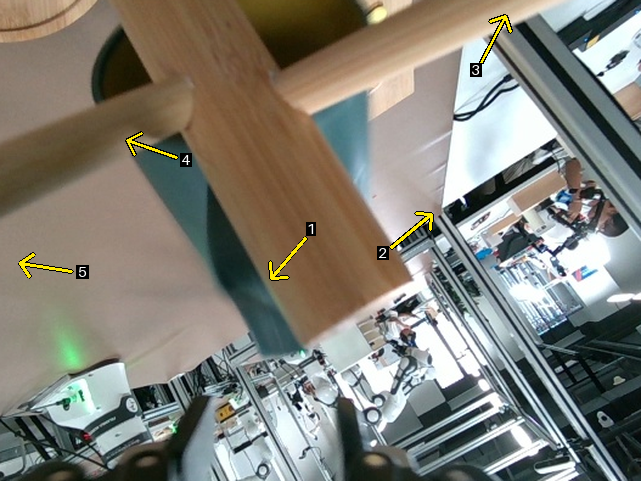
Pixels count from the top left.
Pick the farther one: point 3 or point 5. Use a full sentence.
Ranking point 3 and point 5 by depth, the farther comes out as point 5.

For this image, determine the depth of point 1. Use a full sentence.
Point 1 lies at roughly 8.1cm from the camera.

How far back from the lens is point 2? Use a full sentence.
Point 2 has a depth from the camera of 163.6cm.

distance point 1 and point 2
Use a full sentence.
As the crow flies, point 1 to point 2 is 160.6cm.

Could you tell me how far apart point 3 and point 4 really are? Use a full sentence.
The actual distance between point 3 and point 4 is close to 6.5cm.

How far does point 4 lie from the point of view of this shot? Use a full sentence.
From the look of it, point 4 is 8.2cm from the camera.

